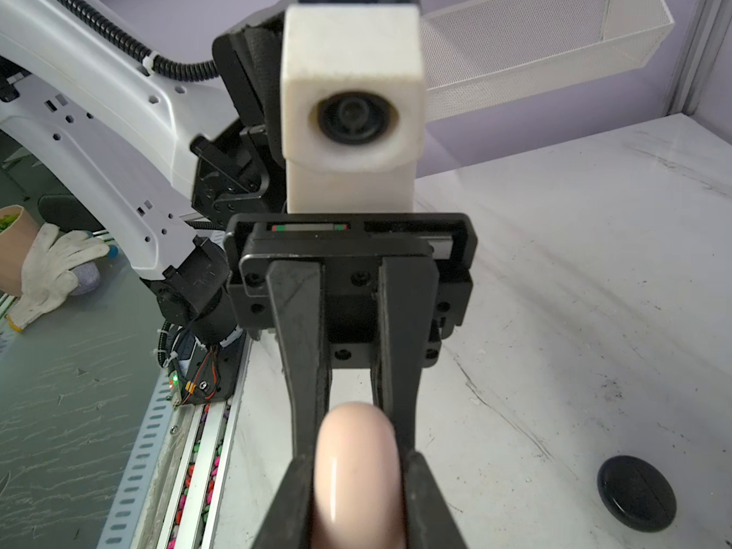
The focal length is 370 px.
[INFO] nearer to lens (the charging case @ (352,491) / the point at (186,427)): the charging case @ (352,491)
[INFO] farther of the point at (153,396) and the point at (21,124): the point at (153,396)
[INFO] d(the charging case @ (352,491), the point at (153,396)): 19.6 inches
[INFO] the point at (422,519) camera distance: 2.8 inches
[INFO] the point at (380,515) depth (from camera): 2.9 inches
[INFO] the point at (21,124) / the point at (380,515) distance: 15.2 inches
